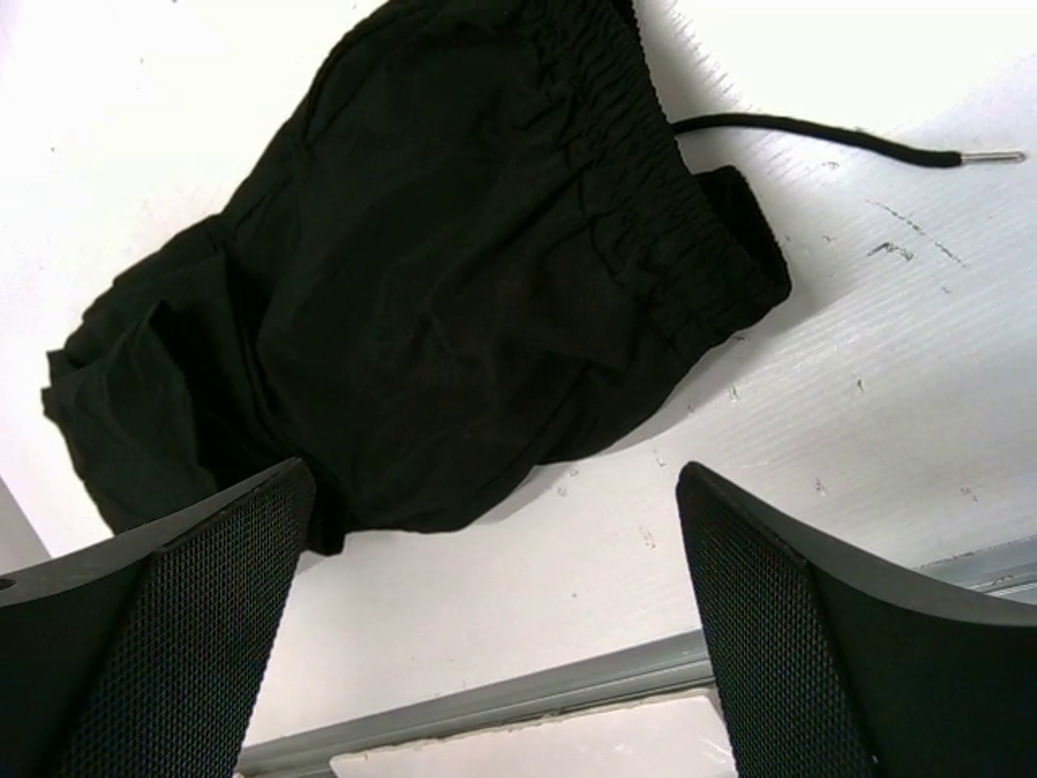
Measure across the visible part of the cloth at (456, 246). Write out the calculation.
Real span: about 22.8 cm
Edge pixels: (316, 75), (616, 441)
Span in pixels = sqrt((616 - 316)^2 + (441 - 75)^2) = 473 px
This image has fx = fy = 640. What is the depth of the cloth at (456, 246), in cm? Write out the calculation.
Depth = focal length * real span / span in pixels = 640 * 22.8 / 473 = 30.8 cm
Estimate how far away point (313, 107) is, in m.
0.318
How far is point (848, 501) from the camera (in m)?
0.278
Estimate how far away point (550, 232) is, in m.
0.249
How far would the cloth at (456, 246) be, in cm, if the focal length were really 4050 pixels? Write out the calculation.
Depth = focal length * real span / span in pixels = 4050 * 22.8 / 473 = 195.2 cm
